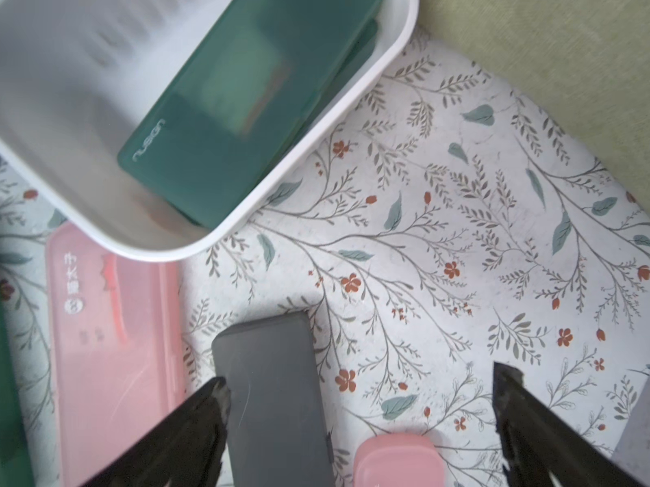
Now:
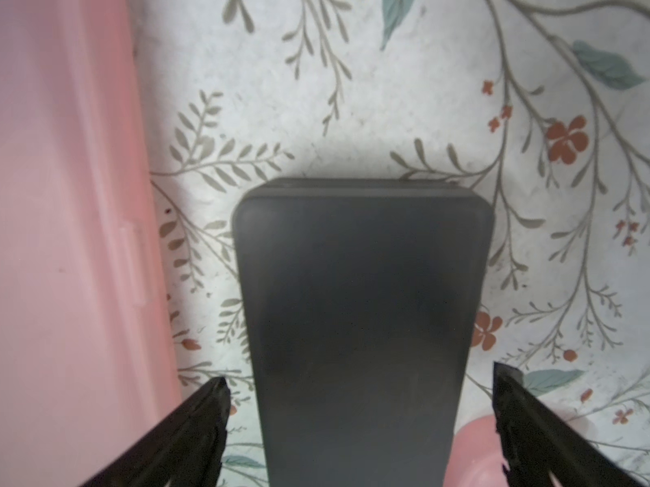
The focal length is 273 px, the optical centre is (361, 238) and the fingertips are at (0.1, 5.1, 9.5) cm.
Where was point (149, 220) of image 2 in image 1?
[179, 354]
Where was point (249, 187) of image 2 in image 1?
[220, 331]
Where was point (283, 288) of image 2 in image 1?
[232, 369]
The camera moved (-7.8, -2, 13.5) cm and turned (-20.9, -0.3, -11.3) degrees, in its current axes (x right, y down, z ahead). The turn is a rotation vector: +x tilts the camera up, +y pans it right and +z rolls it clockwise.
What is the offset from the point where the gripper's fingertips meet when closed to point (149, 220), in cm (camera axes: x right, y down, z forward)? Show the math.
Match in image 1: (179, 354)
Lens distortion: small
Without the rotation = (179, 354) rotated by (20.9, 0.3, 11.3) degrees = (183, 214)
Parallax in x = 183 - 149 = 34 px
Pixels from centre = 183 - 361 = -178 px
Depth = (focal length * move right - pixels from centre * move ahead) / parallax = (273 * (-7.8) - (-178) * 13.5) / 34 = (-2129.4 - (-2403)) / 34 = 273.6 / 34 = 8.0 cm
Right of the camera = (x - centre x) * depth / focal length = (149 - 361) * 8.0 / 273 = -6.2 cm
Down from the camera = (y - centre y) * depth / focal length = (220 - 238) * 8.0 / 273 = -0.5 cm
Offset = (right, down, depth) - fingertips = (-6.2, -0.5, 8.0) - (0.1, 5.1, 9.5) = (-6.3, -5.6, -1.5) cm
Would closing now pinch that exact spot? no
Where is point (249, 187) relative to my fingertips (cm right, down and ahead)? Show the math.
Match in image 1: (220, 331)
Lens distortion: small, but non-square pixels can throw off triangulation
Depth ~ 8.9 cm
Right of the camera = (x - centre x) * depth / focal length = (249 - 361) * 8.9 / 273 = -3.7 cm
Down from the camera = (y - centre y) * depth / focal length = (187 - 238) * 8.9 / 273 = -1.7 cm
Offset = (right, down, depth) - fingertips = (-3.7, -1.7, 8.9) - (0.1, 5.1, 9.5) = (-3.8, -6.8, -0.6) cm
Would closing now pinch that exact spot? no
